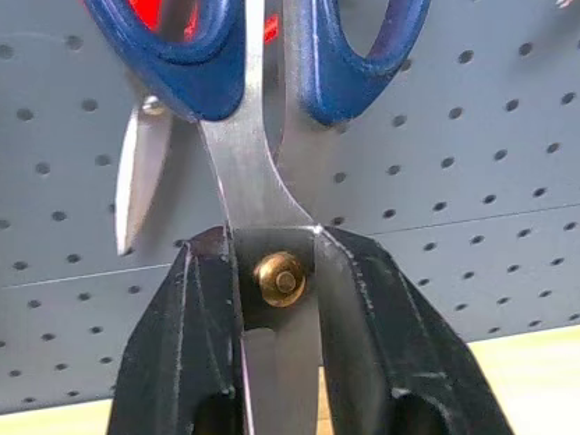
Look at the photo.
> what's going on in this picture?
a black gripper is closed around a pair of blue-handled scissors in front of a grey pegboard, with another bladed tool with red on it hanging behind.
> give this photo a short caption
scissors held in a gripper by a pegboard
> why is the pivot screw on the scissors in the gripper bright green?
it isn't green, it's a brassy gold colour.
> how far away is the dark-blue-handled scissors located at (264, 18) from the camera in this shot
Use cm.
~9.5 cm
